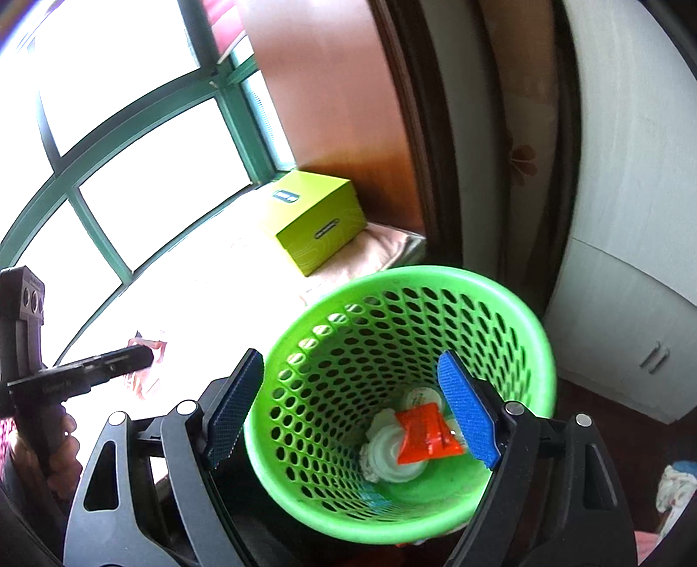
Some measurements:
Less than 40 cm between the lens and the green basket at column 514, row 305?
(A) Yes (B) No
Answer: A
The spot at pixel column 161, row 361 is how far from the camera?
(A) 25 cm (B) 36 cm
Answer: B
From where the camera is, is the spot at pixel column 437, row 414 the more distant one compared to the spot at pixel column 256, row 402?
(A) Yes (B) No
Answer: A
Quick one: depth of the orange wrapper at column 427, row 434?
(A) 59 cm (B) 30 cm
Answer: B
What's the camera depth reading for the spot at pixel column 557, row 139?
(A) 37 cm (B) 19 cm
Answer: A
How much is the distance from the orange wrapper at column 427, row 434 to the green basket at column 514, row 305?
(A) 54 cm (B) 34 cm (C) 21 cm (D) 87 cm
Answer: C
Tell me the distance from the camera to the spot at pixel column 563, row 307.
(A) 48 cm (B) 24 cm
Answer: A
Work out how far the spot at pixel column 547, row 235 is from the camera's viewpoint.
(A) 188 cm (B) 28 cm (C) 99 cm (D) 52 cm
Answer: D
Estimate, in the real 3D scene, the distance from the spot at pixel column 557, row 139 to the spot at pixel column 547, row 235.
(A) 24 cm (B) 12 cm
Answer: A
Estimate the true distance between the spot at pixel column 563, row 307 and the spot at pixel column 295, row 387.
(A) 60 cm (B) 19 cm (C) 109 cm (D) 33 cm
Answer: A
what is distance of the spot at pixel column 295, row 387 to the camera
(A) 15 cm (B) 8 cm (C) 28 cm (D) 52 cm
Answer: C
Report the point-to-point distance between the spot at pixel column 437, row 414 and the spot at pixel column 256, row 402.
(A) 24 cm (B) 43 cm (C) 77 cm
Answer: A
